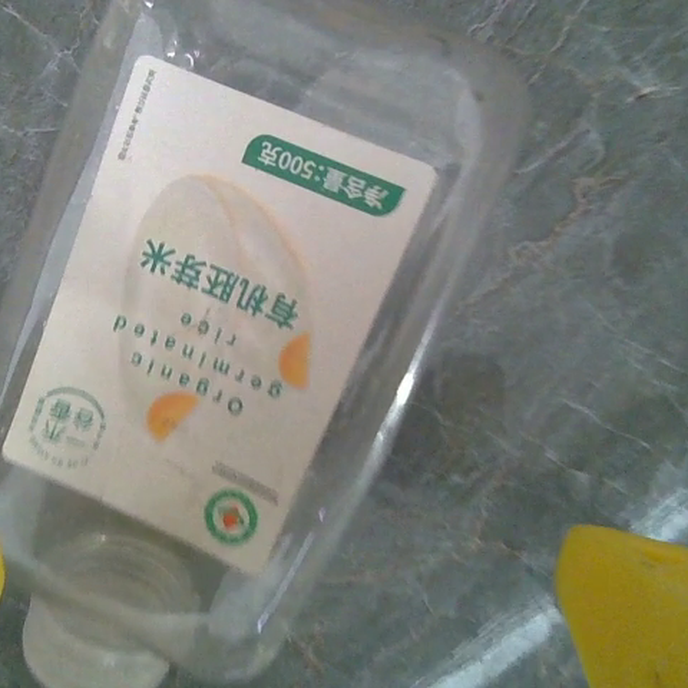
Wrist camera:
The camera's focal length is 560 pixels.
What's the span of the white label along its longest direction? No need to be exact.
about 0.09 m
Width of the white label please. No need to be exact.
about 0.06 m
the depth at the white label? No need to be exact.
about 0.11 m
